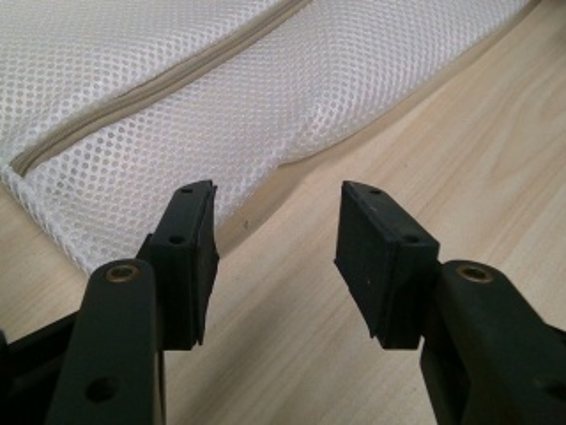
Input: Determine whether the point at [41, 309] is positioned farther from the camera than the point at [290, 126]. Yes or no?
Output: no
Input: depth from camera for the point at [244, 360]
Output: 5.1 inches
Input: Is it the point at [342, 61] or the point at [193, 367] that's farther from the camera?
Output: the point at [342, 61]
